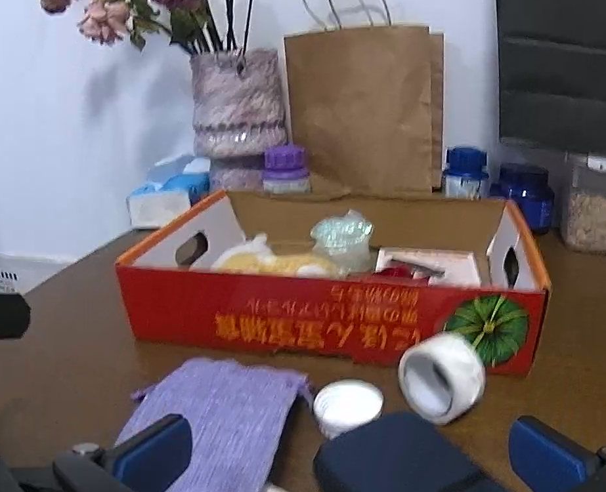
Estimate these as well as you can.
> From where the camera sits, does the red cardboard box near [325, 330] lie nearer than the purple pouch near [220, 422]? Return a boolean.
False
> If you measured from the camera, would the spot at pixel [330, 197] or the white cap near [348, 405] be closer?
The white cap near [348, 405].
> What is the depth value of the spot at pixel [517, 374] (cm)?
31.8 cm.
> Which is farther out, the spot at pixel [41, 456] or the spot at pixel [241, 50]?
The spot at pixel [241, 50].
